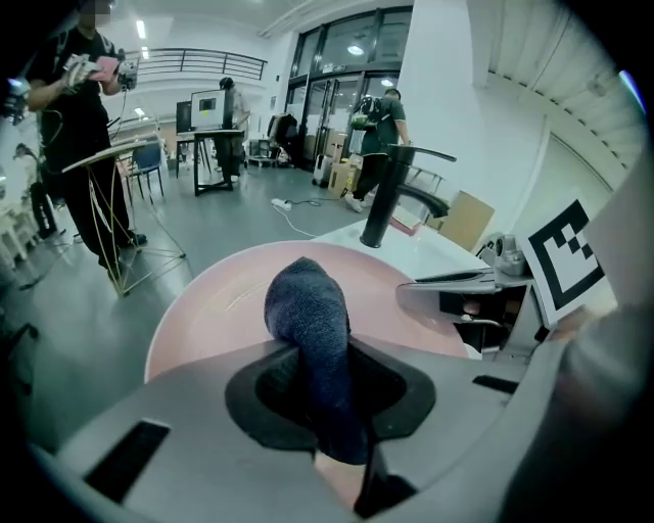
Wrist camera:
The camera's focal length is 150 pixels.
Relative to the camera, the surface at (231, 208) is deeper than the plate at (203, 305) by 1272 mm.
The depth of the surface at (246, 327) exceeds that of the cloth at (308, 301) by 35 mm.
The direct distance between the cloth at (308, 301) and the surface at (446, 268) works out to 361 mm.
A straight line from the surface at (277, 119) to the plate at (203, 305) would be 4628 mm long.
